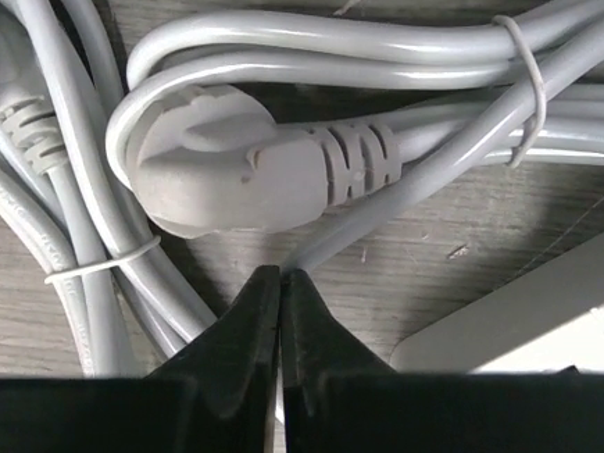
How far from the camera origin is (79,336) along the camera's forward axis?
157 millimetres

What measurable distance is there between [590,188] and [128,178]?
0.381ft

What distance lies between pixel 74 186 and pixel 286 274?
59 millimetres

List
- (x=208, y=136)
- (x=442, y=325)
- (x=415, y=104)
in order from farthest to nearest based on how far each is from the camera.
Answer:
(x=442, y=325)
(x=415, y=104)
(x=208, y=136)

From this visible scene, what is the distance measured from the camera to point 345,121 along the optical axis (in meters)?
0.126

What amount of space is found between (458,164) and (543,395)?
9.7 cm

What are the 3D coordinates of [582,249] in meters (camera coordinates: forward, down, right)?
(0.157, 0.006, 0.073)

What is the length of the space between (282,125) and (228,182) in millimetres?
20

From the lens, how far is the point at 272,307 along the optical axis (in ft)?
0.377

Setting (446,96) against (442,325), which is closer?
(446,96)

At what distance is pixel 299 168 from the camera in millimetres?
118

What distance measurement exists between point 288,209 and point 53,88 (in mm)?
64

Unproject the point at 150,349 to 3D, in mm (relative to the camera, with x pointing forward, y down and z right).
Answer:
(181, 37, -46)

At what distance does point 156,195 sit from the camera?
4.84 inches

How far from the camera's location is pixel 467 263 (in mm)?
166

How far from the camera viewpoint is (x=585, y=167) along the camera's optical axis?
154 mm

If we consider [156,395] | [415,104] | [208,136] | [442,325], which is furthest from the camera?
[442,325]

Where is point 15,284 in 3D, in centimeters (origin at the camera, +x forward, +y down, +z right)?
(18.4, 1.8, -8.9)

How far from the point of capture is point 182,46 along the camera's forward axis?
131 millimetres

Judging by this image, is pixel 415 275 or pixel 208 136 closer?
pixel 208 136

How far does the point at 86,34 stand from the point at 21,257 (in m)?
0.074

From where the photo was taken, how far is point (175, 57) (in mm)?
133

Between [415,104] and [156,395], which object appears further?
[415,104]
